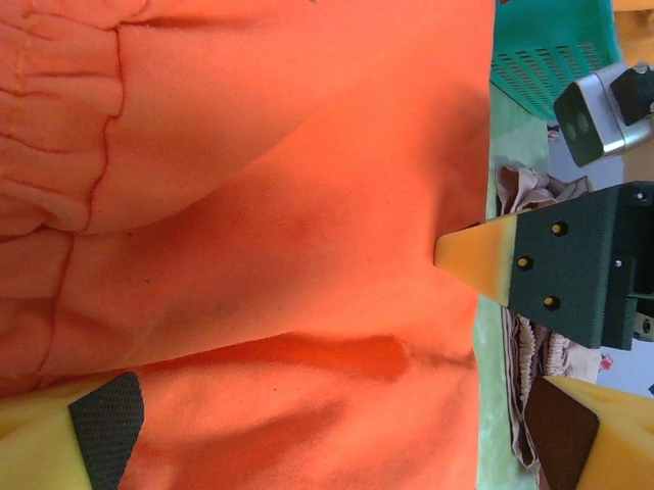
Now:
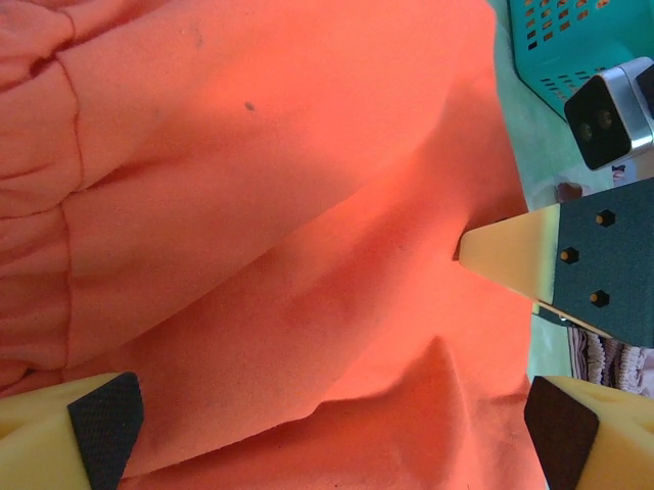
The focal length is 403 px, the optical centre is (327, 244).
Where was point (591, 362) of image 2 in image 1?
[522, 347]
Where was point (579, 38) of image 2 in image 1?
[521, 15]
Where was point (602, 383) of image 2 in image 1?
[531, 365]
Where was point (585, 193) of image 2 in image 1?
[522, 179]
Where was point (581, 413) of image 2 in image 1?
on the gripper
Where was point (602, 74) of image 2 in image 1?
moved
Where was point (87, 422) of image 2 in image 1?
on the gripper
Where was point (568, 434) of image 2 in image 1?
on the gripper
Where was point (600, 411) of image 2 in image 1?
on the gripper
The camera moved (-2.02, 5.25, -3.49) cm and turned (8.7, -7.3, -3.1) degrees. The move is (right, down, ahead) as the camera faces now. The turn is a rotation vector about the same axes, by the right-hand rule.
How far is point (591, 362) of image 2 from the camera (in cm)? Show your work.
Match in image 1: (522, 347)
Lens distortion: small
Corrected for the turn = (522, 347) rotated by (-8.7, 7.3, 3.1) degrees = (595, 440)
Disparity in y = 440 - 362 = 78 px
Pixels from centre = 440 - 244 = 196 px
Depth = (focal length * move down - pixels from centre * move ahead) / disparity = (403 * 5.25 - 196 * (-3.49)) / 78 = (2115.75 - (-684.04)) / 78 = 2799.79 / 78 = 35.9 cm
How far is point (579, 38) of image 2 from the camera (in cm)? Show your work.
Match in image 1: (521, 15)
Lens distortion: small
Corrected for the turn = (521, 15) rotated by (-8.7, 7.3, 3.1) degrees = (583, 89)
Disparity in y = 89 - 38 = 51 px
Pixels from centre = 89 - 244 = -155 px
Depth = (focal length * move down - pixels from centre * move ahead) / disparity = (403 * 5.25 - (-155) * (-3.49)) / 51 = (2115.75 - 540.95) / 51 = 1574.8 / 51 = 30.9 cm
